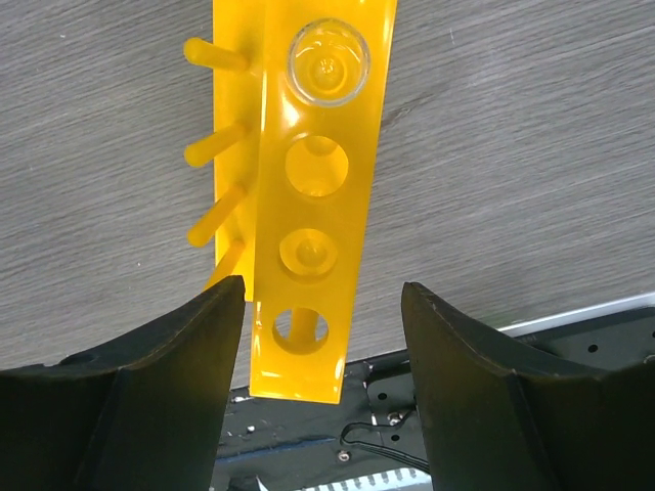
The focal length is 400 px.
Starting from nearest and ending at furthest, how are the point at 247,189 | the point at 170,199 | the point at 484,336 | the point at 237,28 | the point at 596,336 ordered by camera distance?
the point at 484,336
the point at 237,28
the point at 247,189
the point at 170,199
the point at 596,336

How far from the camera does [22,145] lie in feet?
0.721

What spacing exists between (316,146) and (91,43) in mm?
150

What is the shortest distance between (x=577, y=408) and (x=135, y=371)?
0.066 meters

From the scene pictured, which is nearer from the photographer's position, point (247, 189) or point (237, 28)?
point (237, 28)

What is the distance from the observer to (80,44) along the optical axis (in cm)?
20.0

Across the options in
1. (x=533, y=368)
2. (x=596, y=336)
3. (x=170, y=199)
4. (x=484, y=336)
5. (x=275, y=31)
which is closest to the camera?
(x=533, y=368)

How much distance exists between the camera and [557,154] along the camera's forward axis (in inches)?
8.61

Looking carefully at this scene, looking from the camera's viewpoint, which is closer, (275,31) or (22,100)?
(275,31)

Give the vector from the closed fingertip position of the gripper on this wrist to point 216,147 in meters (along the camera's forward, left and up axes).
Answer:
(0.017, 0.044, 0.058)

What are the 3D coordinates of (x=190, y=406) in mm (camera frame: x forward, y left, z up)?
(95, 33, -39)

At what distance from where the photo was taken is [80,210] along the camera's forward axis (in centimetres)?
23.3

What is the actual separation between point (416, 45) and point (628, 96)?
0.116 meters

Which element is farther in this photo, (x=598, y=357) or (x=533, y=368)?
(x=598, y=357)

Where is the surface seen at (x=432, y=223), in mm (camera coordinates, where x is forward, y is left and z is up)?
(235, -60, 13)

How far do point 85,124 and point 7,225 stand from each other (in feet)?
0.275

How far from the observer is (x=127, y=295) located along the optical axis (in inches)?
10.02

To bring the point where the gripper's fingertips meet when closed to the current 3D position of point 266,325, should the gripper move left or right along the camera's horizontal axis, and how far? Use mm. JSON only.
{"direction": "left", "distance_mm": 21}

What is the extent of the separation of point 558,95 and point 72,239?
11.31 inches

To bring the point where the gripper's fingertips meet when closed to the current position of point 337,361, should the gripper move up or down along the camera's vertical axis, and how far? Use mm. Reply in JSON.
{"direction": "down", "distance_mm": 29}

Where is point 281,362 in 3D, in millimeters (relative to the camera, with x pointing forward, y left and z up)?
(159, 19, -47)

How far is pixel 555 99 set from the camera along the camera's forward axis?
0.683 ft

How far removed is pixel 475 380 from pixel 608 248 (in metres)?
0.216

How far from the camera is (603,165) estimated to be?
221 millimetres

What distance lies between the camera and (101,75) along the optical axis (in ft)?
0.675

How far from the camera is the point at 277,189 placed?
0.136 m

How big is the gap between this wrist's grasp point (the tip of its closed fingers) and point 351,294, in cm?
1.1
